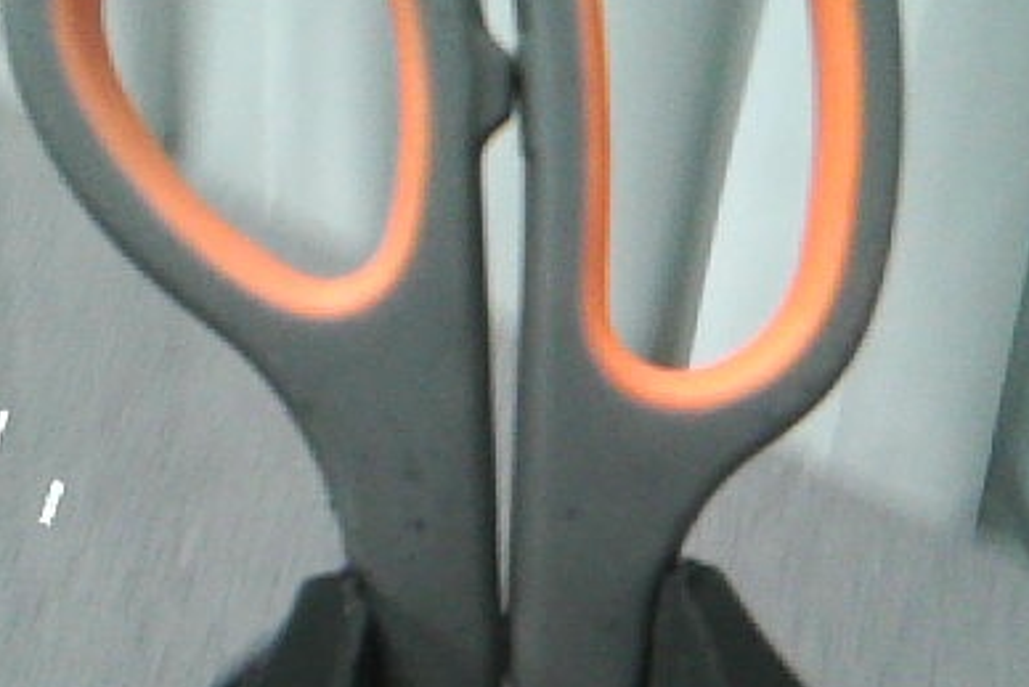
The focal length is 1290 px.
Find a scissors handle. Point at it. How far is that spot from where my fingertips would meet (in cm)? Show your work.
Where the fingertips would meet: pixel (521, 672), depth ≈ 11.7 cm
Scissors handle: pixel (624, 438), depth ≈ 12.5 cm
Ahead = object depth - fingertip depth = 12.5 - 11.7 = 0.8 cm
Right of the fingertips ≈ 1.0 cm
Down from the fingertips ≈ -2.0 cm
Straight-line distance = √(ahead² + right² + down²) = √(0.8² + 1.0² + (-2.0)²) = 2.4 cm
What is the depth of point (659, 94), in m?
0.547
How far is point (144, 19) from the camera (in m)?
0.674
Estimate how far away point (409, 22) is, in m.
0.120
